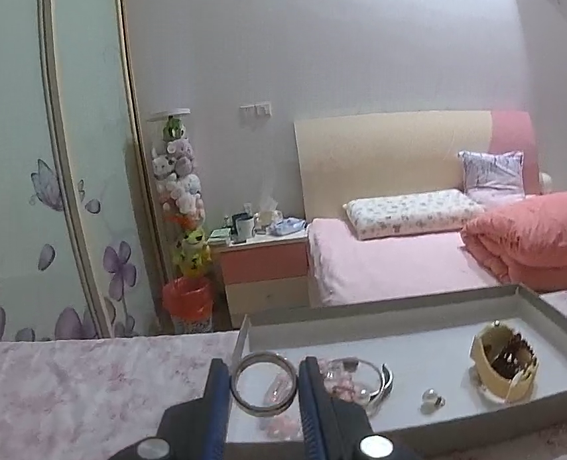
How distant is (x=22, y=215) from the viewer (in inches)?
44.17

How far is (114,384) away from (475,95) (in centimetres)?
241.8

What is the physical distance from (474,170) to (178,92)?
1701 millimetres

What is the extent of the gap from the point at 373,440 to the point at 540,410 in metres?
0.233

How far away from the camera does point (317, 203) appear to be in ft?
7.272

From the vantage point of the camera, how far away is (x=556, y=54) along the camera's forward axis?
2071 millimetres

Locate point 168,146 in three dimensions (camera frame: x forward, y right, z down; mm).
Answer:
(2034, -592, -441)

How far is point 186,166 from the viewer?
206.0 centimetres

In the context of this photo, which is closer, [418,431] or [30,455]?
[418,431]

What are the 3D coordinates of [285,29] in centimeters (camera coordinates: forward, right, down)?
(209.9, 2.1, -113.1)

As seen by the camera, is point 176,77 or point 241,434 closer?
point 241,434

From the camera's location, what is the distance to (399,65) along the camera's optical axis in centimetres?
213.0

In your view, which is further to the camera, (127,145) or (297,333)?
(127,145)

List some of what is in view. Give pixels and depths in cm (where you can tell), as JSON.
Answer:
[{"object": "folded coral quilt", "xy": [564, 234], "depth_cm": 104.8}, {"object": "silver ring-shaped bangle", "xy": [263, 385]}, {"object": "bed", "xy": [398, 258], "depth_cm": 154.5}, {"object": "flower-patterned counter", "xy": [14, 437], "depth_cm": 28.0}, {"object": "grey tray", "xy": [404, 440]}]

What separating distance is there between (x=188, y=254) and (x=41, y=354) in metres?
1.682

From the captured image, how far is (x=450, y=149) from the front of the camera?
2.151 m

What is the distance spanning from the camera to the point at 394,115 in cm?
213.8

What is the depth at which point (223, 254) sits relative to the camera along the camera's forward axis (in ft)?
6.566
